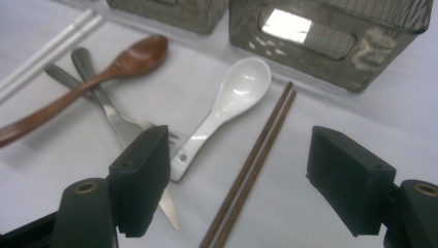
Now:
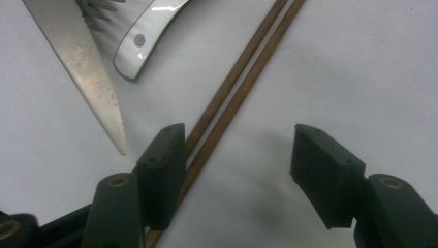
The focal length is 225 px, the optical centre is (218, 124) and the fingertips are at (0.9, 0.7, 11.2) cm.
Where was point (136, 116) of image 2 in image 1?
[179, 206]
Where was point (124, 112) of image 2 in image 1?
[174, 202]
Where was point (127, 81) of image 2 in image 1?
[173, 183]
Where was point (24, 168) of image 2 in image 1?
out of view
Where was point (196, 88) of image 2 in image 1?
[218, 185]
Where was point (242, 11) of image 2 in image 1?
[243, 137]
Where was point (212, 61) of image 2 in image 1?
[227, 167]
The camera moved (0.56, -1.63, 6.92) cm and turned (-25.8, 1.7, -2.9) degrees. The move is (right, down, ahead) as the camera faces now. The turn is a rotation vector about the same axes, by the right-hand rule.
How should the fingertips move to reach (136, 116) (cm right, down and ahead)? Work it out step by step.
In image 1: (179, 206)
Lens distortion: small
Corrected for the turn = (179, 206) rotated by (25.8, -1.7, 2.9) degrees = (173, 99)
Shift in x = 173 − 136 = 37 px
Pixels from centre = 173 − 218 = -45 px
Depth = (focal length × move right − pixels from centre × move ahead) ÷ shift = (225 × 0.56 − (-45) × 6.92) ÷ 37 = (126 − (-311.4)) ÷ 37 = 437.4 ÷ 37 = 11.8 cm
Right of the camera = (x − centre x) × depth ÷ focal length = (136 − 218) × 11.8 ÷ 225 = -4.3 cm
Down from the camera = (y − centre y) × depth ÷ focal length = (116 − 124) × 11.8 ÷ 225 = -0.4 cm
From the fingertips = (right, down, depth) − fingertips = (-4.3, -0.4, 11.8) − (0.9, 0.7, 11.2) = (-5.2, -1.1, 0.6) cm
Would the fingertips close on that exact spot? no
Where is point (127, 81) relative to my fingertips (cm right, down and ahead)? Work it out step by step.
In image 1: (173, 183)
Lens distortion: small
Corrected for the turn = (173, 183) rotated by (25.8, -1.7, 2.9) degrees = (166, 77)
Shift in x = 166 − 127 = 39 px
Pixels from centre = 166 − 218 = -52 px
Depth = (focal length × move right − pixels from centre × move ahead) ÷ shift = (225 × 0.56 − (-52) × 6.92) ÷ 39 = (126 − (-359.84)) ÷ 39 = 485.84 ÷ 39 = 12.5 cm
Right of the camera = (x − centre x) × depth ÷ focal length = (127 − 218) × 12.5 ÷ 225 = -5.1 cm
Down from the camera = (y − centre y) × depth ÷ focal length = (81 − 124) × 12.5 ÷ 225 = -2.4 cm
From the fingertips = (right, down, depth) − fingertips = (-5.1, -2.4, 12.5) − (0.9, 0.7, 11.2) = (-6.0, -3.1, 1.3) cm
Would the fingertips close on that exact spot? no
